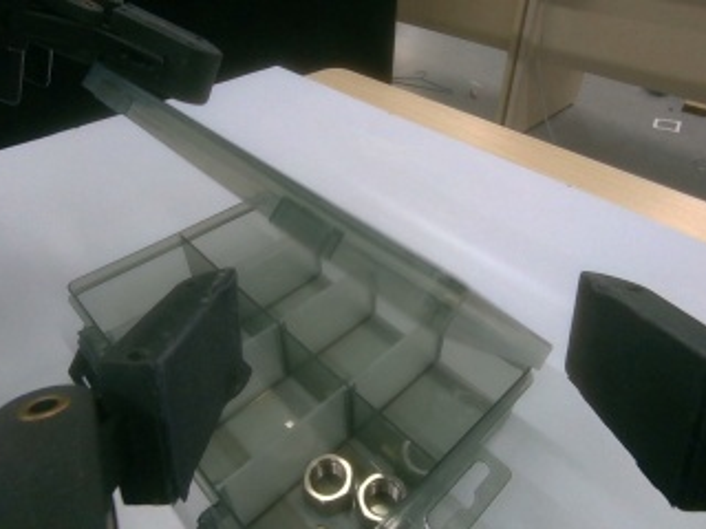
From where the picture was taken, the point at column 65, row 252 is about 33 centimetres away.
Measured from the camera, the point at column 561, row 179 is 43 centimetres away.
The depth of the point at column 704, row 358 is 7 centimetres.
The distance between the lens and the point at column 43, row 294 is 30 centimetres.
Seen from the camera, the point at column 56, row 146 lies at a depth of 45 centimetres.
